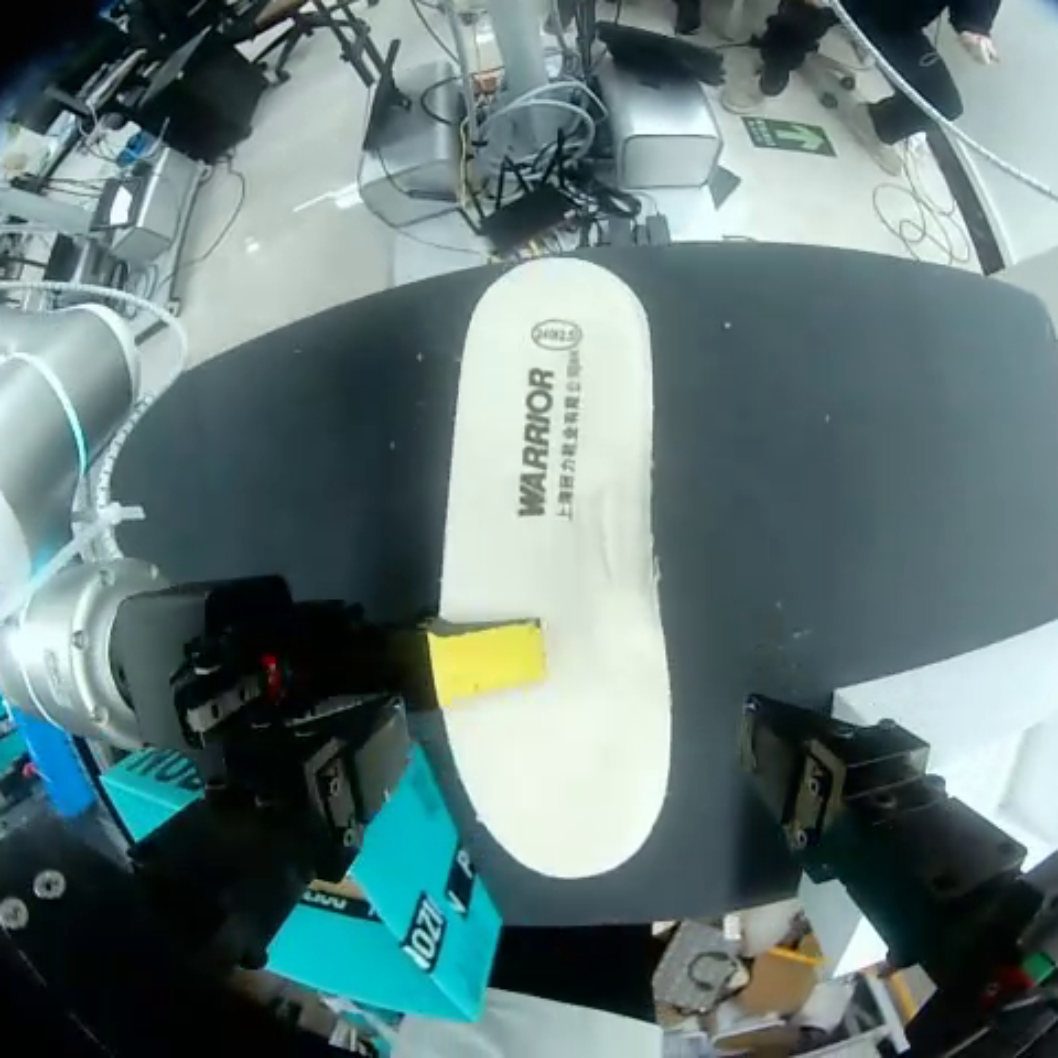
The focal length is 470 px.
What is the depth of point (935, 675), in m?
0.322
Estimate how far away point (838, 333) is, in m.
0.308
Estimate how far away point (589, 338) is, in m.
0.150
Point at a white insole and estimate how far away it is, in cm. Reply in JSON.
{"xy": [560, 759], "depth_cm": 15.9}
